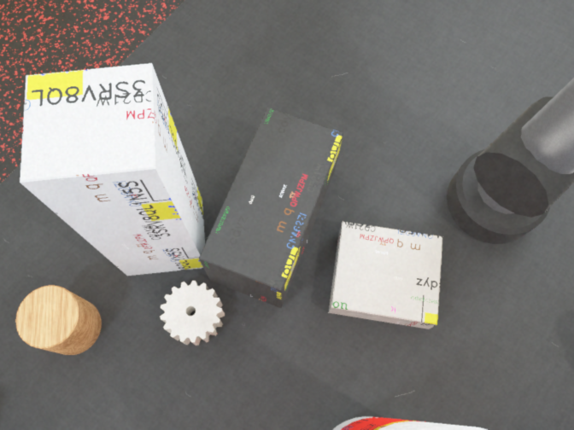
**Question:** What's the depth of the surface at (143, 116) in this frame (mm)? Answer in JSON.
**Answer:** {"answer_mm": 279}

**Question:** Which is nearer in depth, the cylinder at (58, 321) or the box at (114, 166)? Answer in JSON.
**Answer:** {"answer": "box"}

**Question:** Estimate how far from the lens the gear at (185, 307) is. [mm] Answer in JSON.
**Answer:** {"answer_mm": 428}

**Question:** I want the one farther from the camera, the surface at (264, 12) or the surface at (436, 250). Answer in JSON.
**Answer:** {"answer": "surface at (264, 12)"}

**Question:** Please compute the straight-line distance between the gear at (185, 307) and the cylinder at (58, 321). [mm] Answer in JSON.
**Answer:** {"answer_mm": 95}

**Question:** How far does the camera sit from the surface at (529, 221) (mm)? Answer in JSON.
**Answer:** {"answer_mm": 444}

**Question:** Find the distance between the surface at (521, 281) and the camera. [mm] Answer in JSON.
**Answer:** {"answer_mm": 463}

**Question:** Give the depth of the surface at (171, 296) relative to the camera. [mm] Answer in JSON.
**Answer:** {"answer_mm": 431}

